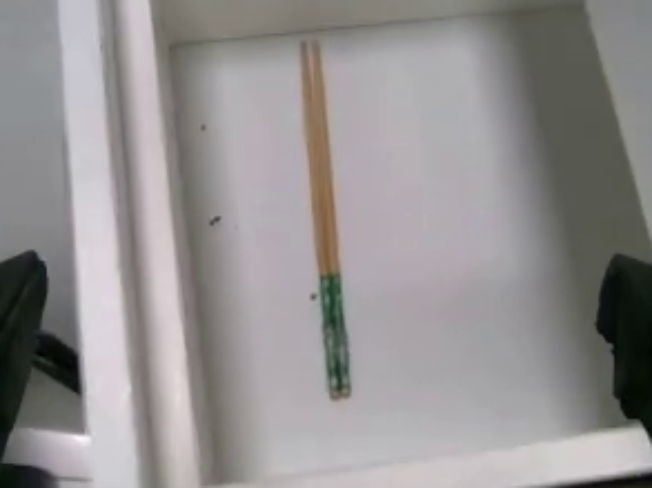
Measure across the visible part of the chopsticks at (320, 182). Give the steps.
Physical span ≈ 24.6 cm
Endpoints: (308, 41), (340, 398)
Apparent span = sqrt((340 - 308)^2 + (398 - 41)^2) = 358 px
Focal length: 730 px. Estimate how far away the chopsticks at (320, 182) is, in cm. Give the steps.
Depth = focal length * physical span / apparent span = 730 * 24.6 / 358 = 50.2 cm
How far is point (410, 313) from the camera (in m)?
0.454
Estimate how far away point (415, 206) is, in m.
0.472
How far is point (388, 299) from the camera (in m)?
0.457
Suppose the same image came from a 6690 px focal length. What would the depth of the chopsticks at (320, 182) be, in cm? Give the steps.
Depth = focal length * physical span / apparent span = 6690 * 24.6 / 358 = 459.7 cm
